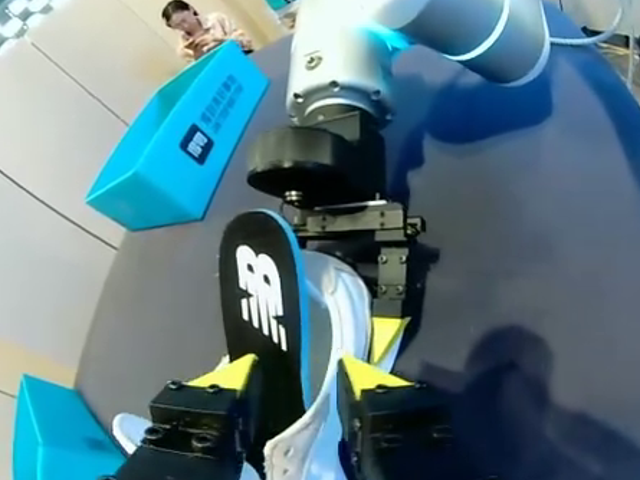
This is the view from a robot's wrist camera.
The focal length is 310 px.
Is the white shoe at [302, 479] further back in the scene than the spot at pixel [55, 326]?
nope
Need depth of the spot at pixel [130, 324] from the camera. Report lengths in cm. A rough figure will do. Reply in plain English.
Looking through the camera, the spot at pixel [130, 324] is about 43 centimetres away.
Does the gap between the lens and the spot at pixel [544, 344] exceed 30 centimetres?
nope
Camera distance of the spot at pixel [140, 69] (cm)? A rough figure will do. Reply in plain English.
Seen from the camera, the spot at pixel [140, 69] lies at a depth of 174 centimetres.
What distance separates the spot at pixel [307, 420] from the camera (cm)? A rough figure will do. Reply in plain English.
The spot at pixel [307, 420] lies at roughly 13 centimetres from the camera.
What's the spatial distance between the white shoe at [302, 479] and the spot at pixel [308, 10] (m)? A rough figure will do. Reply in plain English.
The Euclidean distance from the white shoe at [302, 479] to the spot at pixel [308, 10] measures 0.36 metres.
